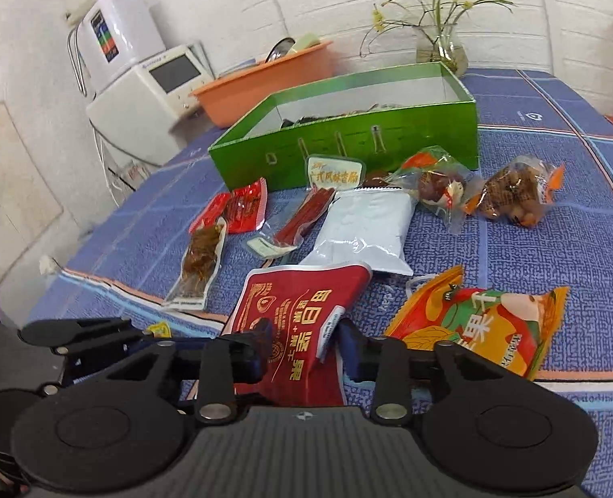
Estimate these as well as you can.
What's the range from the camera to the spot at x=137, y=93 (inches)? approx. 26.4in
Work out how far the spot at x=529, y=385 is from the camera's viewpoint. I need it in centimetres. approx. 5.4cm
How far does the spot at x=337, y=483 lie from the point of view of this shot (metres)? approx. 0.037m
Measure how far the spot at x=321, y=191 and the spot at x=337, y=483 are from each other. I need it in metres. approx. 0.263m
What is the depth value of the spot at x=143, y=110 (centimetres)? approx. 71.2cm
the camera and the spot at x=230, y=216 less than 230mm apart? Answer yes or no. no
